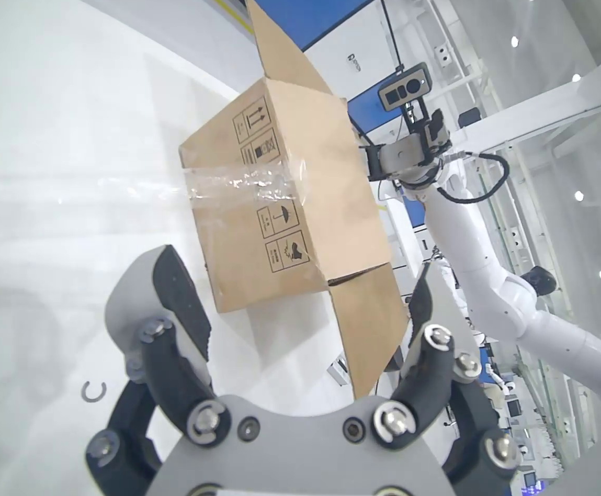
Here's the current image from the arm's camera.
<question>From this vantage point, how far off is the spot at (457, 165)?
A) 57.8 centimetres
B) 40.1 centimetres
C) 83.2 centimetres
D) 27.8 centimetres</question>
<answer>B</answer>
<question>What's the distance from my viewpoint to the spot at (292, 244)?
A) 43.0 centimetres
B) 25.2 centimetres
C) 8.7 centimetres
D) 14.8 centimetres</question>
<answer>B</answer>
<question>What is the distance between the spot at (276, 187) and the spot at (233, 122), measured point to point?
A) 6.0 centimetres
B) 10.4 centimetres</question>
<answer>B</answer>
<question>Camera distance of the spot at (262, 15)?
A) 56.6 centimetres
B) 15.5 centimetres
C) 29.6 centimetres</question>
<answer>C</answer>
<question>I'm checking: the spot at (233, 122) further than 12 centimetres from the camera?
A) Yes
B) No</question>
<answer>A</answer>
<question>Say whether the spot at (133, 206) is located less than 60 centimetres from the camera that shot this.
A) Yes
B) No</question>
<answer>A</answer>
